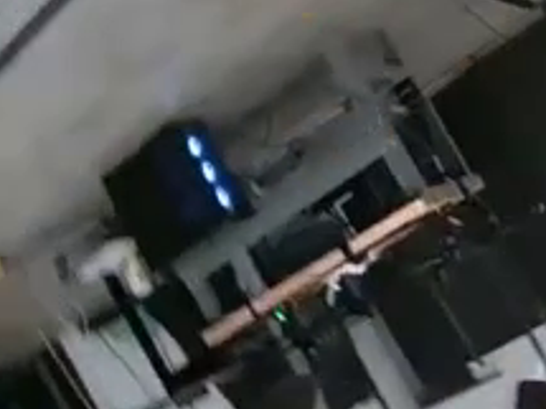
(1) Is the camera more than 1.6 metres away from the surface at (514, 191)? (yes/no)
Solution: yes
